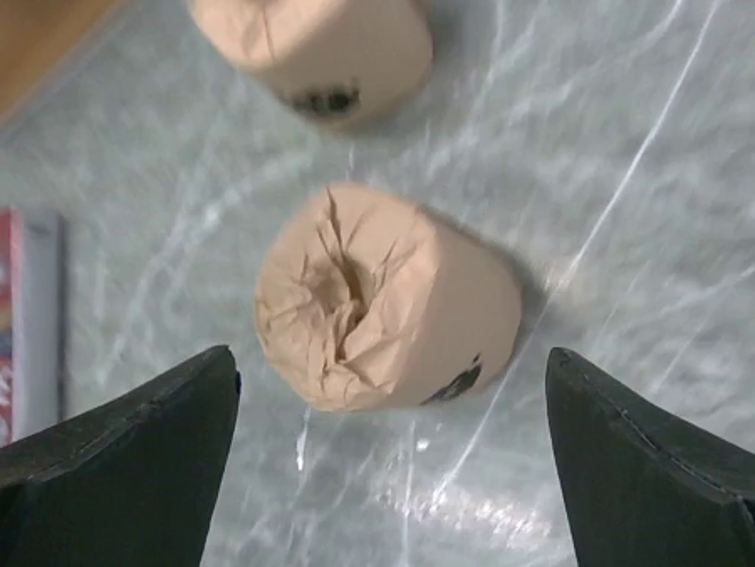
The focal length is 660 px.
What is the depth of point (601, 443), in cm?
10.5
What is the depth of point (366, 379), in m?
0.294
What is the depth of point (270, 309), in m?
0.324
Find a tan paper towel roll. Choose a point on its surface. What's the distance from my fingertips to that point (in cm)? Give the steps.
Where the fingertips would meet: pixel (388, 365), depth ≈ 14.9 cm
Tan paper towel roll: pixel (386, 307), depth ≈ 29.1 cm
Ahead = object depth − fingertip depth = 29.1 − 14.9 = 14.2 cm
Right of the fingertips ≈ -0.6 cm
Down from the fingertips ≈ -0.8 cm
Total distance = √(ahead² + right² + down²) = √(14.2² + (-0.6)² + (-0.8)²) = 14.2 cm
